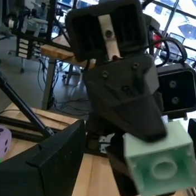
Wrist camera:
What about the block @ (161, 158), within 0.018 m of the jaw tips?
No
